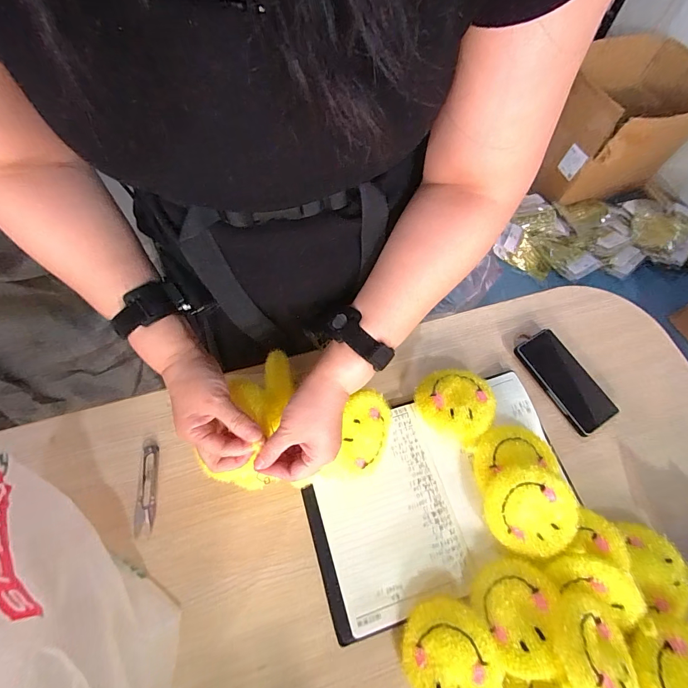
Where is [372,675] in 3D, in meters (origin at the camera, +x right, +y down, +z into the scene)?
(0.034, 0.392, 0.429)

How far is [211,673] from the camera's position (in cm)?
42.2

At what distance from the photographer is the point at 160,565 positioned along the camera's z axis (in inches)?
18.54

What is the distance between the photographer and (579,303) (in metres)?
0.639

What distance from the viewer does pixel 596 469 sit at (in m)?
0.533

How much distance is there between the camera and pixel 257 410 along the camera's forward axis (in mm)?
392

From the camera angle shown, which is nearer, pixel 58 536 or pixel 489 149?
pixel 489 149

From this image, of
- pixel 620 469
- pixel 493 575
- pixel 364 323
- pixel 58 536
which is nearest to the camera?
pixel 364 323

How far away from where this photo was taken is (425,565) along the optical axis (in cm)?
46.3

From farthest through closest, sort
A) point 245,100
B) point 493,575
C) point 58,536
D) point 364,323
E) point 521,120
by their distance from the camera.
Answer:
point 493,575 → point 58,536 → point 364,323 → point 521,120 → point 245,100

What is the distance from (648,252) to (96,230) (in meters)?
1.908

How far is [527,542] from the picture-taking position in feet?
1.455

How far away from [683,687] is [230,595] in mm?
504

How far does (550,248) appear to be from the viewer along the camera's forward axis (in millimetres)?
1522

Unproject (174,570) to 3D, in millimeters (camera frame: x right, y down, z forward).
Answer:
(-216, 290, 468)

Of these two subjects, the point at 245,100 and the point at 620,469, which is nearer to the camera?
the point at 245,100

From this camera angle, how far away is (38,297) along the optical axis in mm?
718

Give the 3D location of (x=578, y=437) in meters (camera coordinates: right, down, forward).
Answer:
(0.358, 0.142, 0.547)

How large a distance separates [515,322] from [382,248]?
362 mm

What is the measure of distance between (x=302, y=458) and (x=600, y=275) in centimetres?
156.7

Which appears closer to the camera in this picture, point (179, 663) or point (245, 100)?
point (245, 100)

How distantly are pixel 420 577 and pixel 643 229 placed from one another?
177.5cm

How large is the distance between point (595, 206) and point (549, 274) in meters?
0.374
